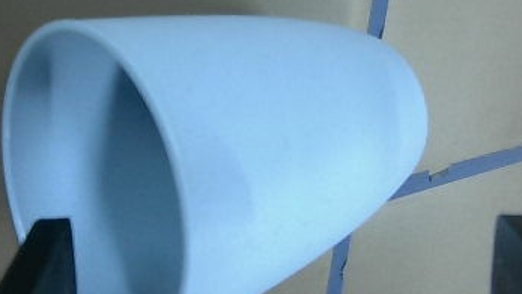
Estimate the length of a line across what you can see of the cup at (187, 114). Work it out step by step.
Physical span ≈ 7.2 cm
Edges: (129, 19), (288, 277)
Span in pixels = sqrt((288 - 129)^2 + (277 - 19)^2) = 303 px
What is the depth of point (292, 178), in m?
0.16
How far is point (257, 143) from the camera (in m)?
0.15
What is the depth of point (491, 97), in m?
0.34
